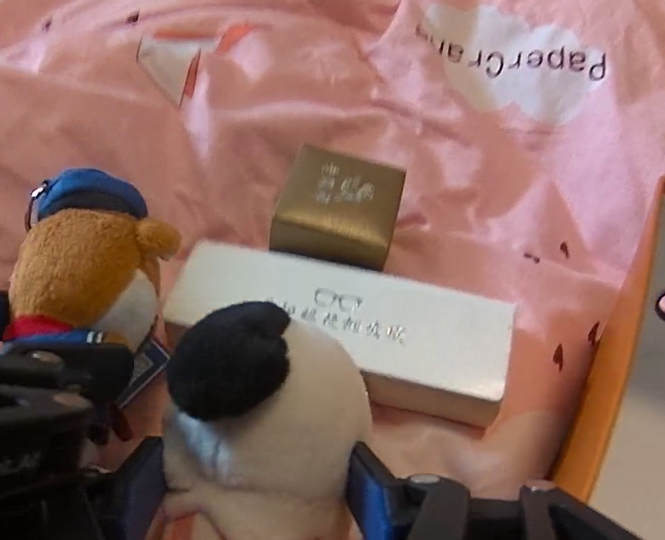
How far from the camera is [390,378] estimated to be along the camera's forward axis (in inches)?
8.51

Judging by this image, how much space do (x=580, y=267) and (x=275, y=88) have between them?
0.774 ft

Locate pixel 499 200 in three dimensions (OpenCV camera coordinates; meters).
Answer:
(0.114, -0.049, 0.350)

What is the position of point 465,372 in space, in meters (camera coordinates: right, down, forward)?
(0.056, 0.041, 0.215)

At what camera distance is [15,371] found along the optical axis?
85 mm

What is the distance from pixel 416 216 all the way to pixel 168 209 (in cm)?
14.1

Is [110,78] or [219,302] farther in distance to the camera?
[110,78]

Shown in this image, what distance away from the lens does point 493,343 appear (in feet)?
0.73

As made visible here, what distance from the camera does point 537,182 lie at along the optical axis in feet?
1.22

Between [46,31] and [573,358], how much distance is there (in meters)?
0.49

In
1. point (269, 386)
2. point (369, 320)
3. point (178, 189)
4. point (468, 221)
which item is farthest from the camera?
point (468, 221)

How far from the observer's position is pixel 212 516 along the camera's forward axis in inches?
4.46

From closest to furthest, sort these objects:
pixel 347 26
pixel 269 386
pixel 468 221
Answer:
1. pixel 269 386
2. pixel 468 221
3. pixel 347 26

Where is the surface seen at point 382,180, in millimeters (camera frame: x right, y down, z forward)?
(27, -47, 275)

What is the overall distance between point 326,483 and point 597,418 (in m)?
0.10

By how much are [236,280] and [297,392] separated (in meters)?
0.13

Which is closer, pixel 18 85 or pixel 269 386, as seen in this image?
pixel 269 386

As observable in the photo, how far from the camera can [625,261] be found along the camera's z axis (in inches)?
12.94

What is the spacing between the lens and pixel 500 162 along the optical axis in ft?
1.22

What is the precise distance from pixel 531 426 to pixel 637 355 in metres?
0.10

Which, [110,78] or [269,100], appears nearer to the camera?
[110,78]

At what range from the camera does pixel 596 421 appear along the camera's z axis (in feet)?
0.53

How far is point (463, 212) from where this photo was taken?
33.2 centimetres
